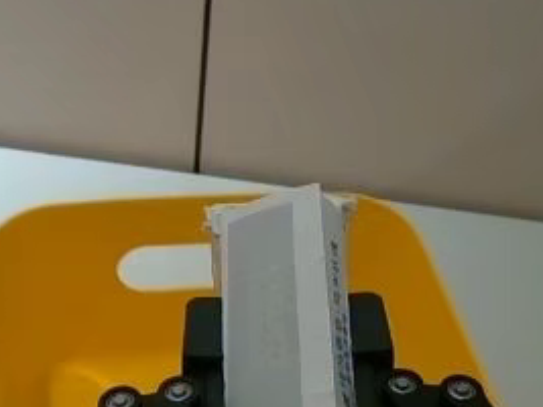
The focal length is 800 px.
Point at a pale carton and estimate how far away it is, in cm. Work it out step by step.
Pixel: (281, 326)
Opposite edges: (221, 340), (347, 334)
Span in the image = √((347 − 221)² + (340 − 334)²) = 126 px
True span ≈ 2.5 cm
Distance from the camera = focal length × true span / span in the image = 800 × 2.5 / 126 = 15.9 cm
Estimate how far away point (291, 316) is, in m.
0.15
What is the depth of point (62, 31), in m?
0.50
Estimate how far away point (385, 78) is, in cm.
50.8
